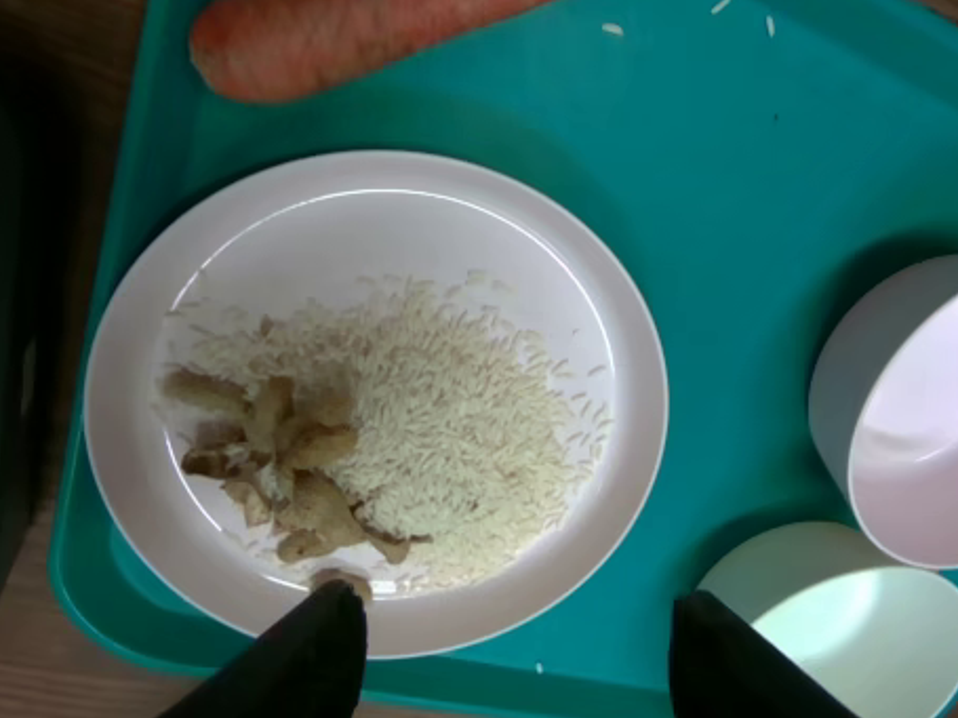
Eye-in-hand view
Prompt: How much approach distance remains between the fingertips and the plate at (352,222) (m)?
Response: about 0.139 m

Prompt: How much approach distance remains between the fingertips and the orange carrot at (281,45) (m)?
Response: about 0.115 m

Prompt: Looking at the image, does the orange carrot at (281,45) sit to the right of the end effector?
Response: no

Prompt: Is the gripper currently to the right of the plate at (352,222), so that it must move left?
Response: yes

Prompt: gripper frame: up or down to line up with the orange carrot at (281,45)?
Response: up

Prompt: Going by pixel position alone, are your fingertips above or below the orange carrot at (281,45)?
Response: below

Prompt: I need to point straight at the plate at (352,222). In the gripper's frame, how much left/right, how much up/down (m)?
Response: left 0.051 m; up 0.022 m

